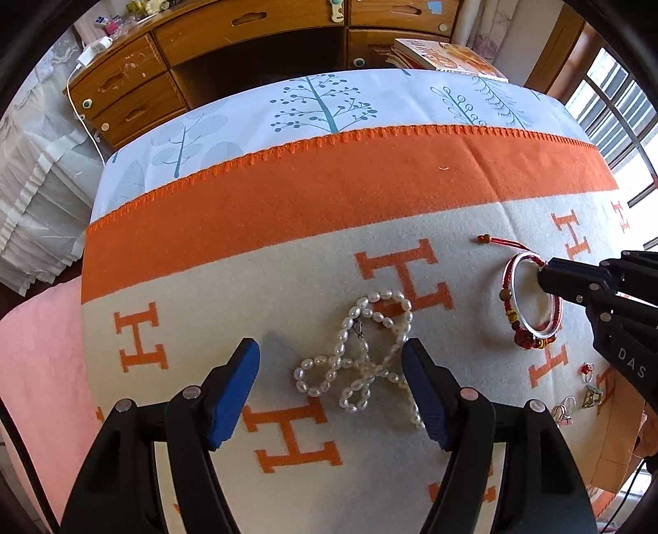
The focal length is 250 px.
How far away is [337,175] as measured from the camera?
0.500ft

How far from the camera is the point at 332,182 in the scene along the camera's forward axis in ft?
0.50

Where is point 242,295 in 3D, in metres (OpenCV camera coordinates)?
(-0.048, 0.009, 0.136)

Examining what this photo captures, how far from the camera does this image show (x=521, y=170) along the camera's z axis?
15.3 centimetres

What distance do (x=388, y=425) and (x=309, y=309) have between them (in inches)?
3.04

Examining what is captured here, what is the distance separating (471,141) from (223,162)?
19.5cm

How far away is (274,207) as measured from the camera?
0.15 meters

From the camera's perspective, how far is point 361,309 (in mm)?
131

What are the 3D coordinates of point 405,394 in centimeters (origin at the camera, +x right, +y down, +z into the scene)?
(4.1, 6.1, 12.0)

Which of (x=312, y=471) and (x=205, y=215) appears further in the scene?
(x=205, y=215)

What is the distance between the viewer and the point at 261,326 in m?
0.13

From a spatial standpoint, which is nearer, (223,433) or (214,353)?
(223,433)

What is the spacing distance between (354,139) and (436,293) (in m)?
0.12

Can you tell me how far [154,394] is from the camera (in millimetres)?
122

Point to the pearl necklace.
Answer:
[361,353]

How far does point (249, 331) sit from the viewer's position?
13.1cm

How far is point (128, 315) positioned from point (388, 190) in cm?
19.4

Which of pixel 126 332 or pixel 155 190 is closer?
pixel 126 332
